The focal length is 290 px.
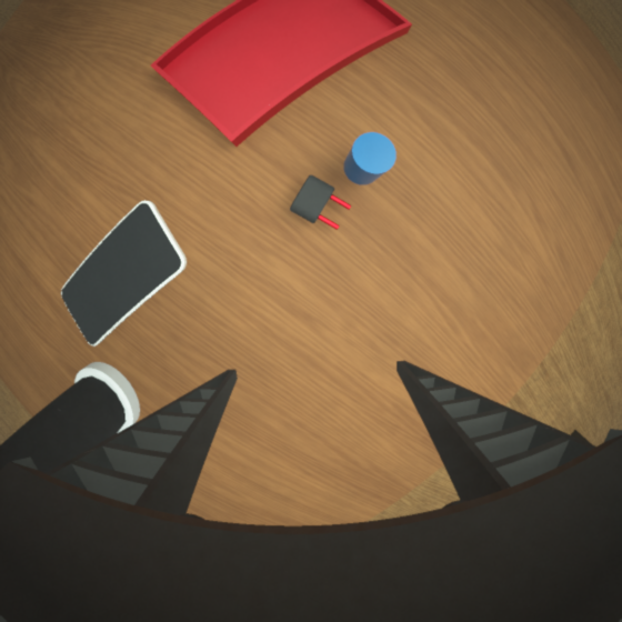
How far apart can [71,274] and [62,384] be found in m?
0.16

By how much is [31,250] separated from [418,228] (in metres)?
0.43

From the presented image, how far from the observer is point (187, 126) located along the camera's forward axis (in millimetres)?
202

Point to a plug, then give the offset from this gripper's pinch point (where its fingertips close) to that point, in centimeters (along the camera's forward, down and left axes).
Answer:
(315, 201), offset (8.6, -10.8, -0.1)

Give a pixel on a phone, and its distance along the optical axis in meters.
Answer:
(122, 272), 0.227 meters

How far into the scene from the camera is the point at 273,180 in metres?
0.22

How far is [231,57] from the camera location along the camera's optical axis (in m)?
0.18

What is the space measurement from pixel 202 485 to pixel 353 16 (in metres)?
0.57

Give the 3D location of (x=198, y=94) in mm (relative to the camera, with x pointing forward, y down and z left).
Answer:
(191, -194, 101)

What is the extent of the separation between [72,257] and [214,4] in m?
0.31

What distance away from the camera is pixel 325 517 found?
32.6 cm

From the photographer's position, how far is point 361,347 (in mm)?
258

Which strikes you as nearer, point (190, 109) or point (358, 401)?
point (190, 109)

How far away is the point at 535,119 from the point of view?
0.637ft

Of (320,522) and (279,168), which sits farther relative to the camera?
(320,522)

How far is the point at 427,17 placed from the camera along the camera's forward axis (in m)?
0.17

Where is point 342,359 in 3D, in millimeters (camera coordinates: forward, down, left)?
(260, 45, -29)

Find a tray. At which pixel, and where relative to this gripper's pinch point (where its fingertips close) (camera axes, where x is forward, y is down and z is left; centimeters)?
(271, 56), offset (6.3, -25.5, 3.8)

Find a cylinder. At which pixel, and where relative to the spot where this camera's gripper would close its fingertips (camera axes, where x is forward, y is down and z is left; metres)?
(369, 158), offset (0.052, -0.129, -0.037)

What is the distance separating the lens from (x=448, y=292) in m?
0.24
